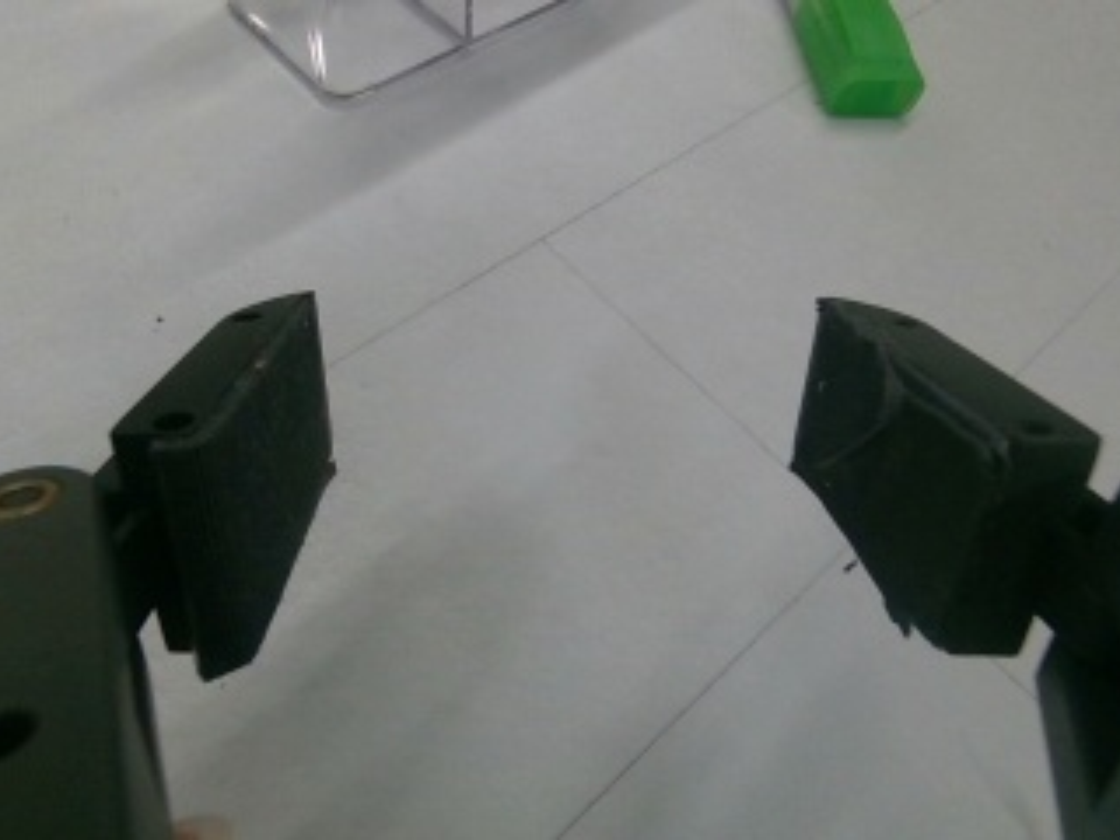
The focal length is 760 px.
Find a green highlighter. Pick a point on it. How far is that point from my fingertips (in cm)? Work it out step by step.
Where the fingertips would meet: at (548, 387), depth ≈ 10.8 cm
Green highlighter: at (852, 36), depth ≈ 20.1 cm
Forward = object depth - fingertip depth = 20.1 - 10.8 = 9.3 cm
Right of the fingertips ≈ 8.5 cm
Down from the fingertips ≈ -9.8 cm
Distance = √(forward² + right² + down²) = √(9.3² + 8.5² + (-9.8)²) = 16.0 cm
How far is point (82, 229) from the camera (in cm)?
17.0
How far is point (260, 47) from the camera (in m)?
0.20
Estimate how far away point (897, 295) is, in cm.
17.5
